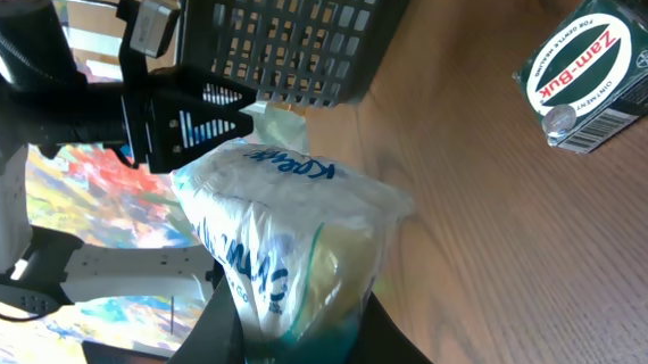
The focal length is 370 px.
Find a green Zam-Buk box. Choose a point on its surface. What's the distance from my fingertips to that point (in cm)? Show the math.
Where the fingertips would meet: at (280, 295), depth ≈ 9.5 cm
Green Zam-Buk box: at (581, 77), depth ≈ 18.8 cm
Forward = object depth - fingertip depth = 18.8 - 9.5 = 9.3 cm
Right of the fingertips ≈ 15.5 cm
Down from the fingertips ≈ -7.7 cm
Straight-line distance = sqrt(forward^2 + right^2 + down^2) = sqrt(9.3^2 + 15.5^2 + (-7.7)^2) = 19.6 cm
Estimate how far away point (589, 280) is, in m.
0.185
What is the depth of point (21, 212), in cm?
41.5
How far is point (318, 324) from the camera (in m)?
0.064
